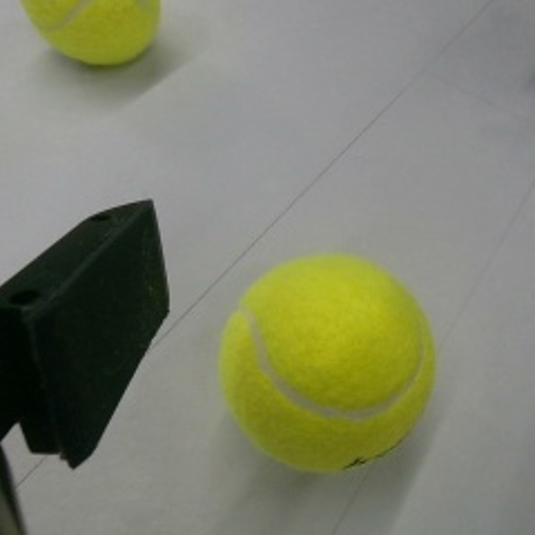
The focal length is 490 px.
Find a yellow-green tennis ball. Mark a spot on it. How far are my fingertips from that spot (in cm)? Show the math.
Where the fingertips would meet: at (362, 246), depth ≈ 10.8 cm
Yellow-green tennis ball: at (326, 348), depth ≈ 12.4 cm
Ahead = object depth - fingertip depth = 12.4 - 10.8 = 1.6 cm
Right of the fingertips ≈ -0.8 cm
Down from the fingertips ≈ 2.5 cm
Distance = √(ahead² + right² + down²) = √(1.6² + (-0.8)² + 2.5²) = 3.1 cm
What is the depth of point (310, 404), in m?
0.124
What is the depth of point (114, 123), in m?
0.247
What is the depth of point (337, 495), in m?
0.163
